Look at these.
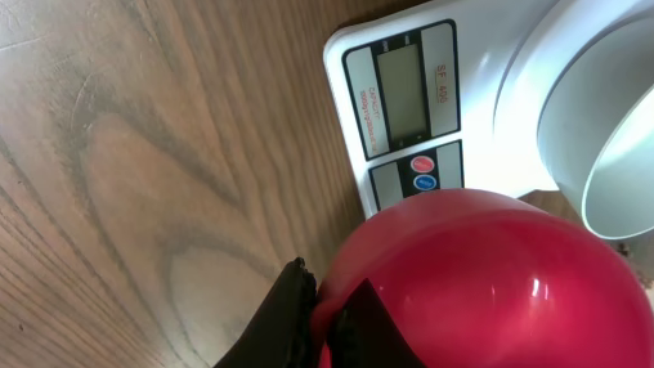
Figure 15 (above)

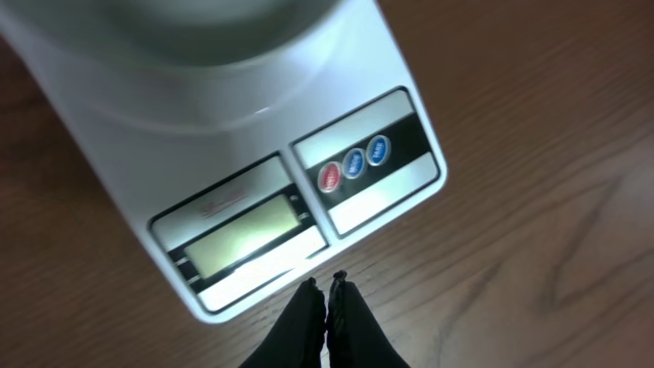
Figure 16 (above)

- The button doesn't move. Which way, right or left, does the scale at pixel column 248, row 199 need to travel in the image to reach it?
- right
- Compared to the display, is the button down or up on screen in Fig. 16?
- up
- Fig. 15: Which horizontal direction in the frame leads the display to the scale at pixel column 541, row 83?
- right
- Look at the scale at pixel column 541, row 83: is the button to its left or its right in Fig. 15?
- left
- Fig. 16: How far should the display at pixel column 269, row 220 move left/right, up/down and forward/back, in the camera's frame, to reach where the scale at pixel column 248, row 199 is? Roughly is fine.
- 9 mm left, 11 mm up, 4 mm back
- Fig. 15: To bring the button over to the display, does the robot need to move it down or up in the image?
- up
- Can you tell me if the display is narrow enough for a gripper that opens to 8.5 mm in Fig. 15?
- no
